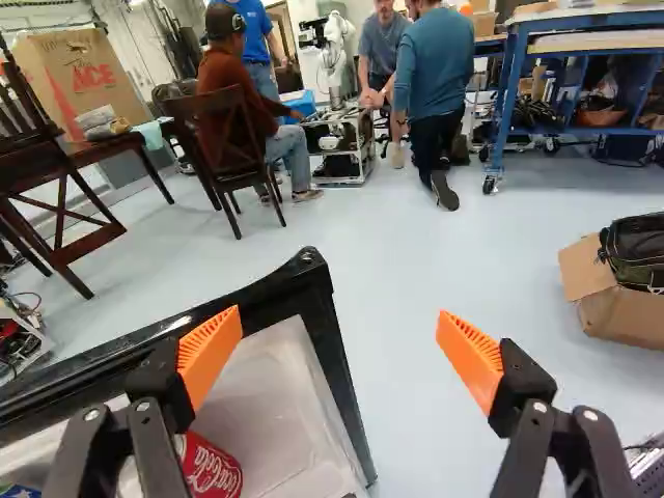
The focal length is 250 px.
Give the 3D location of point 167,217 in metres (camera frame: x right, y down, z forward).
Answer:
(-1.676, -0.404, 2.350)

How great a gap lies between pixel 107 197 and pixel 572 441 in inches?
155.27

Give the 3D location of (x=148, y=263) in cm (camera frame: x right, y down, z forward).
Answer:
(-138.7, 2.5, 175.4)

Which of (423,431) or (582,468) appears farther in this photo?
(423,431)

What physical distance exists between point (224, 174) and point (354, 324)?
1.310 metres

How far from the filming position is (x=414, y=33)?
4.921ft

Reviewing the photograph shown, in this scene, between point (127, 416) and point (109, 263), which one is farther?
point (109, 263)

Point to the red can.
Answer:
(215, 471)

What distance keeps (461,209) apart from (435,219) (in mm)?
215

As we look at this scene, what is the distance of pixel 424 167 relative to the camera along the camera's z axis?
6.783 ft

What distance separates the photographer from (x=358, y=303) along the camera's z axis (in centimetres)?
120.4

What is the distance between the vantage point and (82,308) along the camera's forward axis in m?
1.456

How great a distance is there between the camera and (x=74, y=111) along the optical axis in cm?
154.3

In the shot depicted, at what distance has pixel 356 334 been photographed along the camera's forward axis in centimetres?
107.0

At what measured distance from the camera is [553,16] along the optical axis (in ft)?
3.836

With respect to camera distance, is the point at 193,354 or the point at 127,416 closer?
the point at 127,416

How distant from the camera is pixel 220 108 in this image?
134.8 cm

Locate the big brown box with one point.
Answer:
(63, 57)

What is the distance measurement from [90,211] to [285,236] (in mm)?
2259
